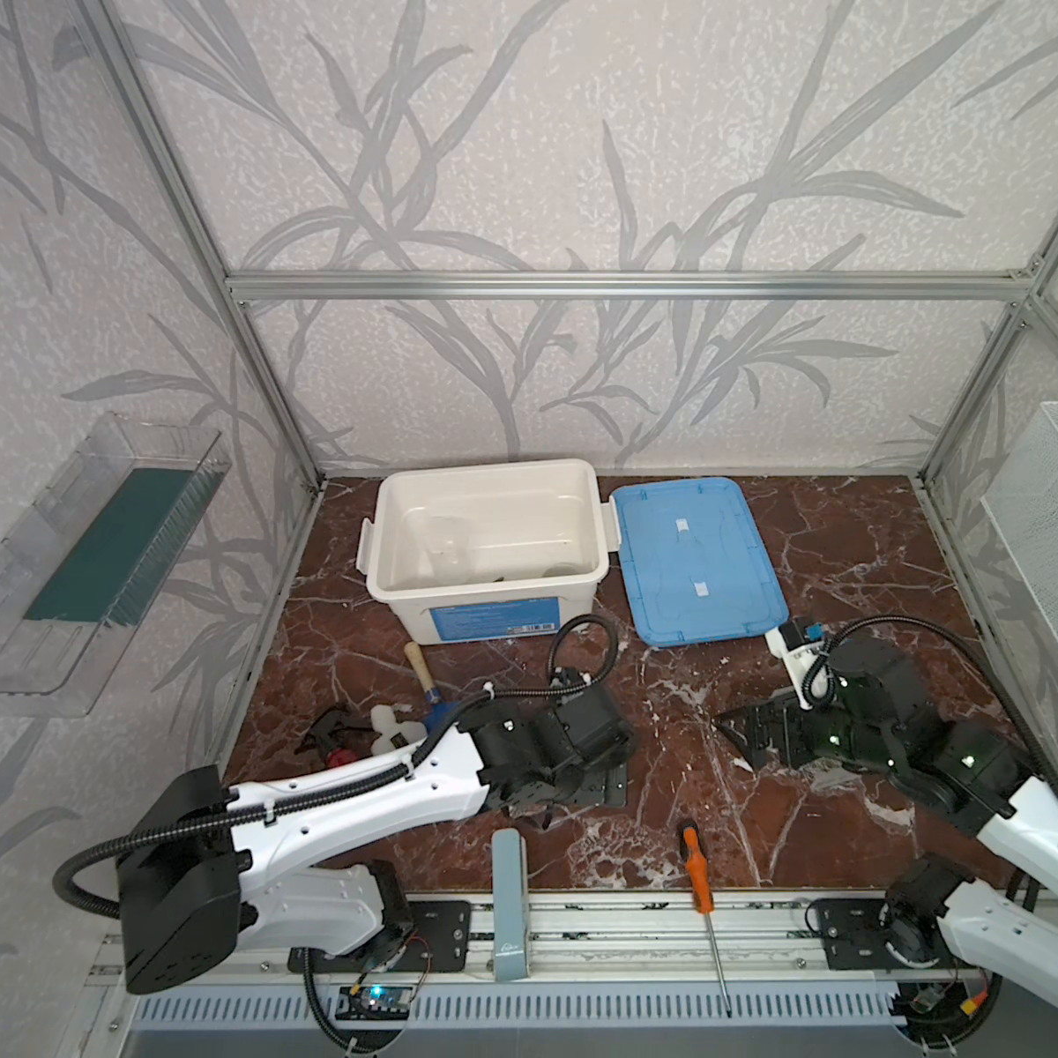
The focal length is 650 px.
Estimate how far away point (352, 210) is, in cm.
89.9
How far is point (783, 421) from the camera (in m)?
1.21
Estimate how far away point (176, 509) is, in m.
0.69
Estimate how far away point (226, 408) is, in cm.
100.4
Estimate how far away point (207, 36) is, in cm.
74.6
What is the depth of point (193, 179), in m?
0.86
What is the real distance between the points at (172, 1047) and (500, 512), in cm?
75.1
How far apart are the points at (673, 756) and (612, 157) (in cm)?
80.7
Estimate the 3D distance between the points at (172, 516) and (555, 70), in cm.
67.6
